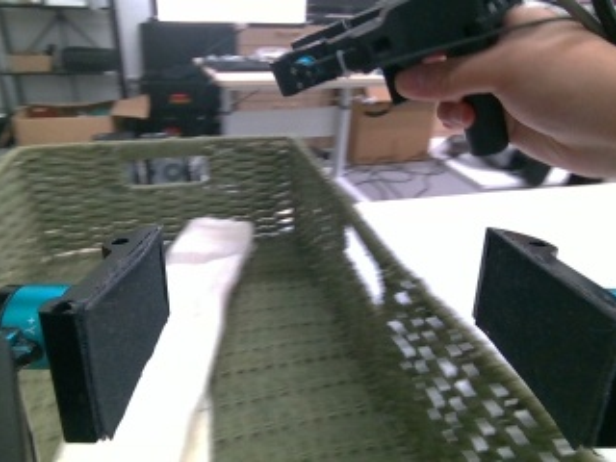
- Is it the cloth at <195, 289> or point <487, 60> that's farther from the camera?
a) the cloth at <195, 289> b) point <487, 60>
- a
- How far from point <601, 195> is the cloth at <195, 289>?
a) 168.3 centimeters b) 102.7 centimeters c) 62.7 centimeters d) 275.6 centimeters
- c
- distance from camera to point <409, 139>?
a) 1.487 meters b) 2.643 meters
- b
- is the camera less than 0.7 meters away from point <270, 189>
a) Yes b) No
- a
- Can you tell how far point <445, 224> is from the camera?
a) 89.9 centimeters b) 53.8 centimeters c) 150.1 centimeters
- b
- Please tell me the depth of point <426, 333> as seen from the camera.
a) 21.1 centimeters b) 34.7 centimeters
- a
